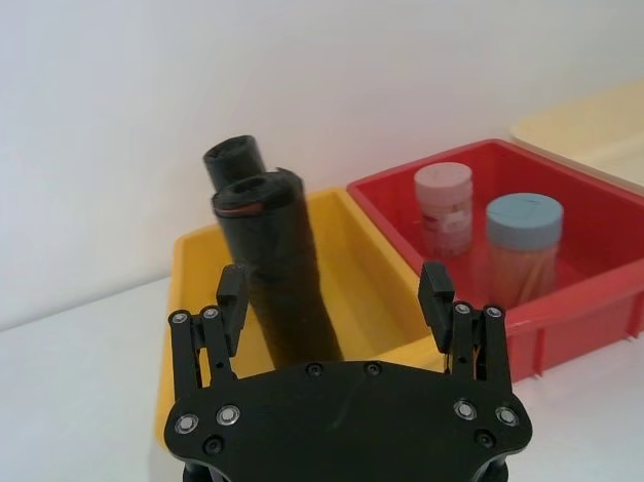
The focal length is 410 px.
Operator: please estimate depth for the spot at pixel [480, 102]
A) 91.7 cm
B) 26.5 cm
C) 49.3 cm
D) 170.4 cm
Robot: C
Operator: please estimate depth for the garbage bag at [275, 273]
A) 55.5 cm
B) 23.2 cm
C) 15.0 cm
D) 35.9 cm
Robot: B
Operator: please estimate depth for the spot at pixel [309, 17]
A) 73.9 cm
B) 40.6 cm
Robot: B
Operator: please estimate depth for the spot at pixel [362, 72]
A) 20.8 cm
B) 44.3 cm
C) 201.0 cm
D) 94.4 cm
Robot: B
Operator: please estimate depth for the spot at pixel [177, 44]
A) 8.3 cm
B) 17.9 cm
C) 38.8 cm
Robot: C
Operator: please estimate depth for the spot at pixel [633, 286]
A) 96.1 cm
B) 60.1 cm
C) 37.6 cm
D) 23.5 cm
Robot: D
